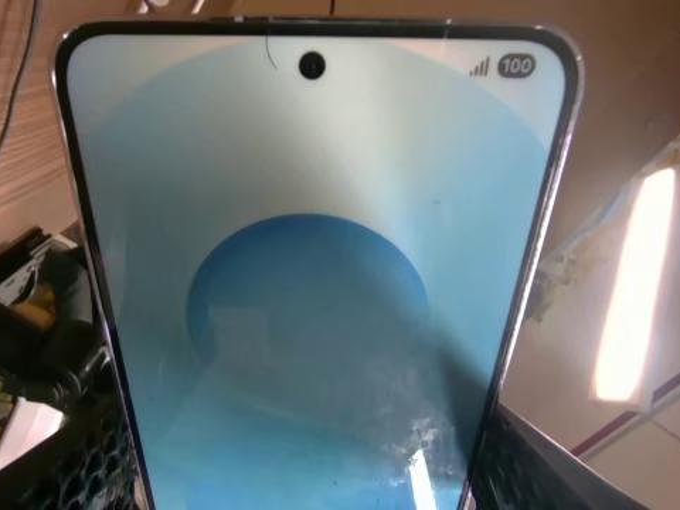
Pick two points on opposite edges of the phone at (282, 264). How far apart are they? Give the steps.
Actual size ≈ 7.0 cm
Edges: (91, 264), (533, 264)
Size in the image = 533 - 91 = 442 px
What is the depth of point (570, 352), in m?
2.376
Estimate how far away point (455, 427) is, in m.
0.085
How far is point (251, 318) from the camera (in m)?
0.076
